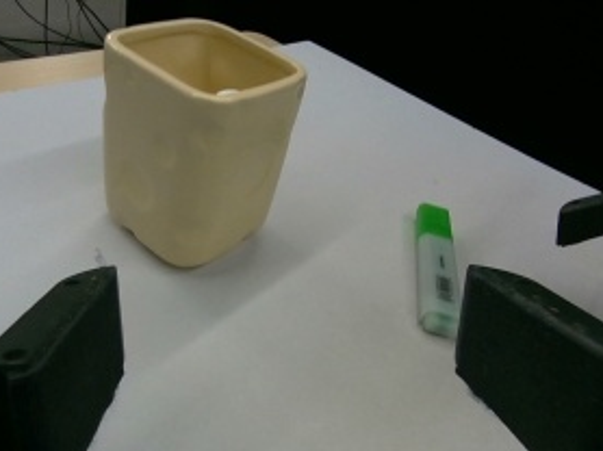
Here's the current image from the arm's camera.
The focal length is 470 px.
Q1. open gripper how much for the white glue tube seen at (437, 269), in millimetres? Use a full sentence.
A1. The real-world width of the white glue tube seen at (437, 269) is close to 26 millimetres.

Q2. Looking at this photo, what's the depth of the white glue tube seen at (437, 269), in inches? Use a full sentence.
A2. Seen from the camera, the white glue tube seen at (437, 269) lies at a depth of 12.0 inches.

